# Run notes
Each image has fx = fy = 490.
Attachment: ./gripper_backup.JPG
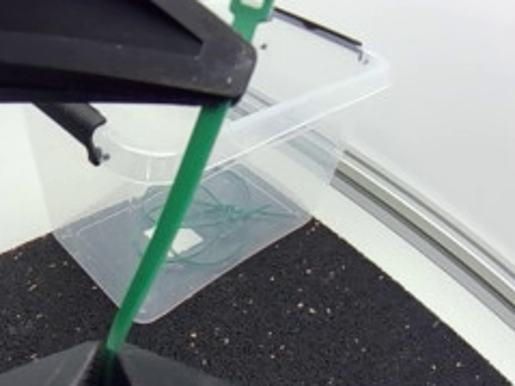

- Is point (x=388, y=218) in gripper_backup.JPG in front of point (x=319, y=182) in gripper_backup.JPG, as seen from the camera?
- no
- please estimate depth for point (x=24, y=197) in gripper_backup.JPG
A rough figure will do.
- approximately 46 centimetres
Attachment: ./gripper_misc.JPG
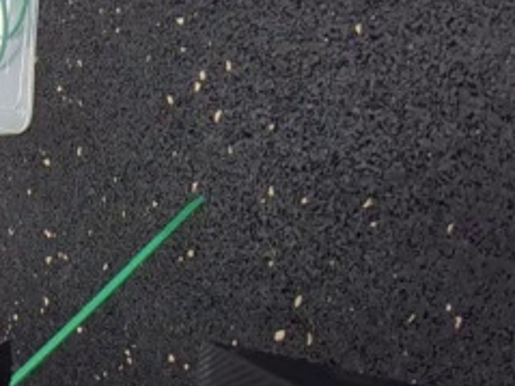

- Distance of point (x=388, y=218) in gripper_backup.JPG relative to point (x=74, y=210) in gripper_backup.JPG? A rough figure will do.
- approximately 35 centimetres
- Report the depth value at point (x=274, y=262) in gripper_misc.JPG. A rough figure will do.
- approximately 23 centimetres
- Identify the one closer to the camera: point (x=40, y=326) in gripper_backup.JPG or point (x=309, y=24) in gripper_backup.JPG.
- point (x=40, y=326) in gripper_backup.JPG
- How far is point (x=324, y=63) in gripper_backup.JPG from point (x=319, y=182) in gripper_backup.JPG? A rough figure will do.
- approximately 11 centimetres
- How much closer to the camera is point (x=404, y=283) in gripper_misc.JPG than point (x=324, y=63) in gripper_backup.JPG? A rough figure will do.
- 26 centimetres
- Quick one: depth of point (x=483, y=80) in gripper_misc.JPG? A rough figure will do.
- approximately 18 centimetres
